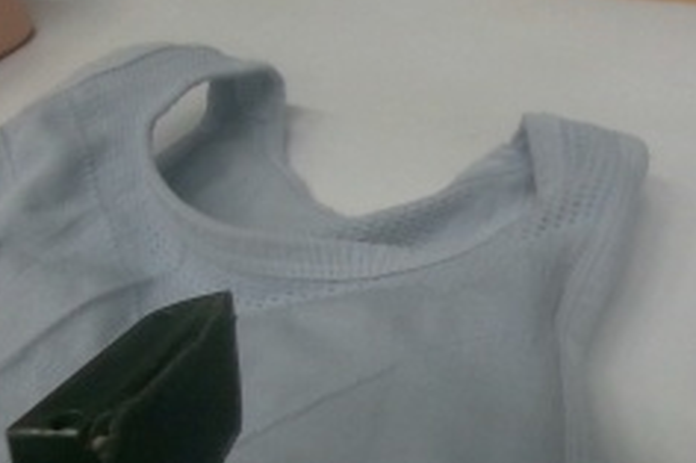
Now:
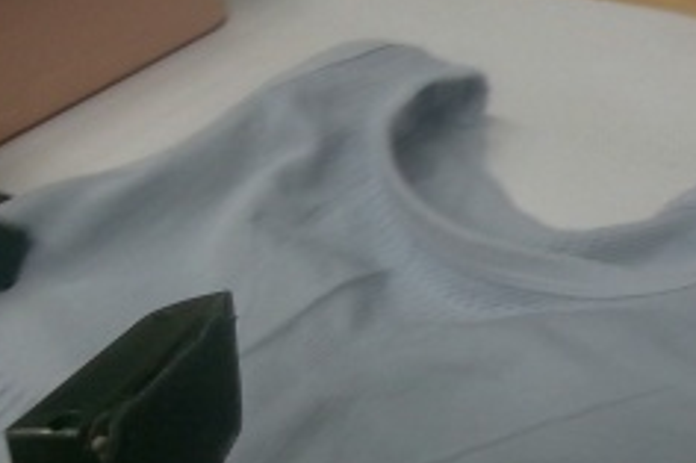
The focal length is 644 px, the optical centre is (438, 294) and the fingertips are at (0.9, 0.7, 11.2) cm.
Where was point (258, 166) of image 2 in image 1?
[2, 192]
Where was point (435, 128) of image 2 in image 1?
[234, 126]
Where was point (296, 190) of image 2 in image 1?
[46, 209]
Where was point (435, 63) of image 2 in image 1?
[223, 60]
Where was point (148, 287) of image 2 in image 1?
out of view
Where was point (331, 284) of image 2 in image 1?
[77, 303]
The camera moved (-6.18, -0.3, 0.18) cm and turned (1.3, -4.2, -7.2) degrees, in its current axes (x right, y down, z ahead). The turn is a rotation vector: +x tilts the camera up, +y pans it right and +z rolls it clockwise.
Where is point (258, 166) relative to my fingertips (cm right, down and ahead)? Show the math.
Same point in image 1: (2, 192)
Lens distortion: small
Without the rotation = (2, 192) rotated by (-1.3, 4.2, 7.2) degrees = (83, 163)
Parallax in x = 83 - 258 = -175 px
Pixels from centre = 83 - 438 = -355 px
Depth = (focal length * move right - pixels from centre * move ahead) / parallax = (644 * (-6.18) - (-355) * 0.18) / (-175) = (-3979.92 - (-63.9)) / (-175) = -3916.02 / (-175) = 22.4 cm
Right of the camera = (x - centre x) * depth / focal length = (258 - 438) * 22.4 / 644 = -6.3 cm
Down from the camera = (y - centre y) * depth / focal length = (166 - 294) * 22.4 / 644 = -4.5 cm
From the fingertips = (right, down, depth) - fingertips = (-6.3, -4.5, 22.4) - (0.9, 0.7, 11.2) = (-7.2, -5.2, 11.2) cm
Would closing now pinch that exact spot? no
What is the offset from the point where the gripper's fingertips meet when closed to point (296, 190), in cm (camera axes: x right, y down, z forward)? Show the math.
Same point in image 1: (46, 209)
Lens distortion: small
Without the rotation = (46, 209) rotated by (-1.3, 4.2, 7.2) degrees = (121, 183)
Parallax in x = 121 - 296 = -175 px
Pixels from centre = 121 - 438 = -317 px
Depth = (focal length * move right - pixels from centre * move ahead) / parallax = (644 * (-6.18) - (-317) * 0.18) / (-175) = (-3979.92 - (-57.06)) / (-175) = -3922.86 / (-175) = 22.4 cm
Right of the camera = (x - centre x) * depth / focal length = (296 - 438) * 22.4 / 644 = -4.9 cm
Down from the camera = (y - centre y) * depth / focal length = (190 - 294) * 22.4 / 644 = -3.6 cm
From the fingertips = (right, down, depth) - fingertips = (-4.9, -3.6, 22.4) - (0.9, 0.7, 11.2) = (-5.8, -4.3, 11.2) cm
Would closing now pinch that exact spot? no
